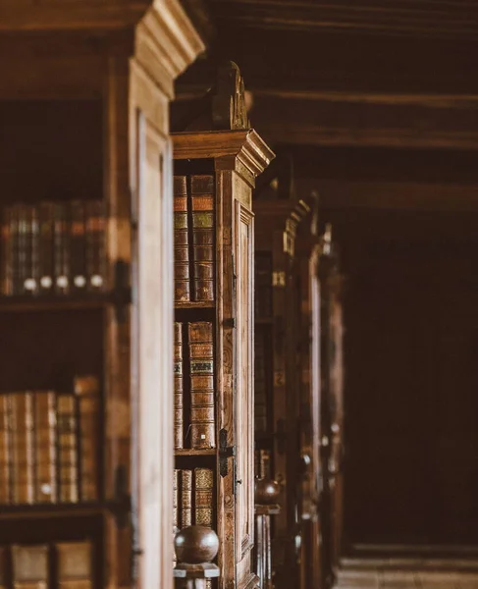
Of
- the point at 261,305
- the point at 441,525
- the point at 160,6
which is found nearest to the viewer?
the point at 160,6

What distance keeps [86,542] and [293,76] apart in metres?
5.53

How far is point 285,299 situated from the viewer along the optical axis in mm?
8956

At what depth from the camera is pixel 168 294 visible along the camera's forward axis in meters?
4.75

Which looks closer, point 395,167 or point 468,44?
point 468,44

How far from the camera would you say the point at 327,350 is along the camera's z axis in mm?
13464

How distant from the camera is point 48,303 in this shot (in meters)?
4.13

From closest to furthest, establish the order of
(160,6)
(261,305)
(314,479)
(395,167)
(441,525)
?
(160,6), (261,305), (314,479), (395,167), (441,525)

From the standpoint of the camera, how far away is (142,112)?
4337 millimetres

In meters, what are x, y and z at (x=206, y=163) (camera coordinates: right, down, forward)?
(-0.13, -0.54, 6.72)

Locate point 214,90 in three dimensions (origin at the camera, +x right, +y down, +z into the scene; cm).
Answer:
(-10, -86, 690)

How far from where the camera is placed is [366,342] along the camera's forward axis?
61.1 ft

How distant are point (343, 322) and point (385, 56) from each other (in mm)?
9392

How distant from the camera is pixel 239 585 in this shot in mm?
6462

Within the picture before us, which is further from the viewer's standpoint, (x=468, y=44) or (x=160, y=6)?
(x=468, y=44)

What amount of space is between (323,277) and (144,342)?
8564mm

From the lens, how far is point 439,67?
9.36m

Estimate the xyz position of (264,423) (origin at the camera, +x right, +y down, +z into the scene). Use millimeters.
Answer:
(140, 709, 8973)

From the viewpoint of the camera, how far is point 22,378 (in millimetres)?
4467

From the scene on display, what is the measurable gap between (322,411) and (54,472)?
9329mm

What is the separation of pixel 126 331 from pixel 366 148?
10064 millimetres

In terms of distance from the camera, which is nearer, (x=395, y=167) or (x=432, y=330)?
(x=395, y=167)

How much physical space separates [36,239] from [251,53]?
204 inches
